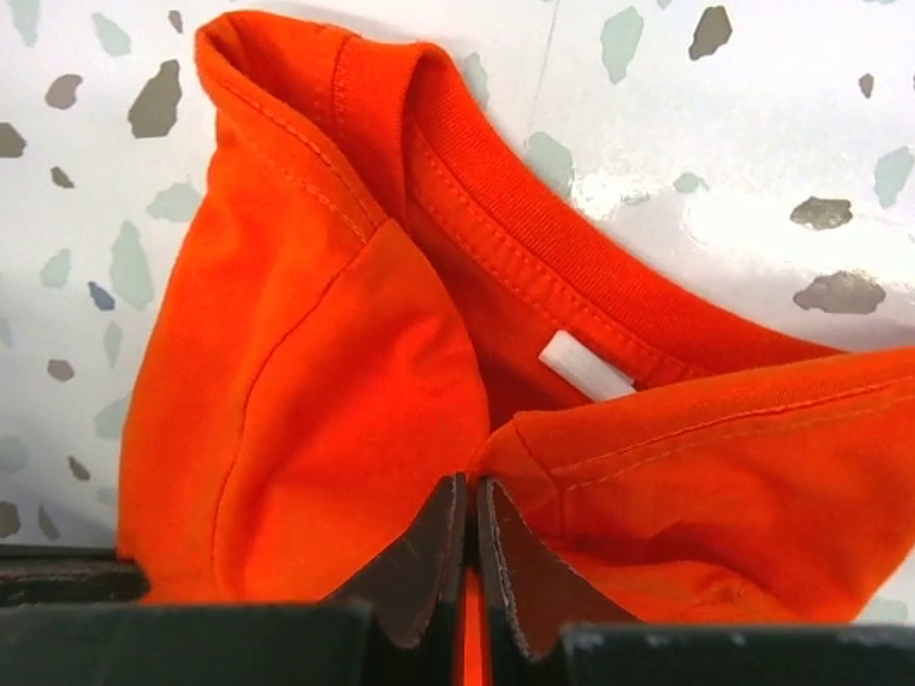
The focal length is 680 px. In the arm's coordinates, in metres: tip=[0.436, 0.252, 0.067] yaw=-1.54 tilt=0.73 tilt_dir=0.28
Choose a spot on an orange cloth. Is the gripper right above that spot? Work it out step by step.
Orange cloth: at (379, 272)
Going straight down, the gripper lands at: (511, 442)
Gap right in the picture ≈ -0.027 m
Gap up in the picture ≈ 0.048 m
Picture right, in the arm's axes = (cos(yaw), sin(yaw)) = (cos(-1.54), sin(-1.54)) = (0.031, -1.000)
Picture up, in the arm's axes = (-sin(yaw), cos(yaw)) = (1.000, 0.031)
Move = gap right × picture right + gap up × picture up = -0.027 × (0.031, -1.000) + 0.048 × (1.000, 0.031) = (0.047, 0.028) m
Target = tip + move = (0.436, 0.252) + (0.047, 0.028) = (0.483, 0.280) m
Length of the move = √(0.047² + 0.028²) = 0.055 m
Lined up (within 0.02 m)? 0.055 ≥ 0.02, so no
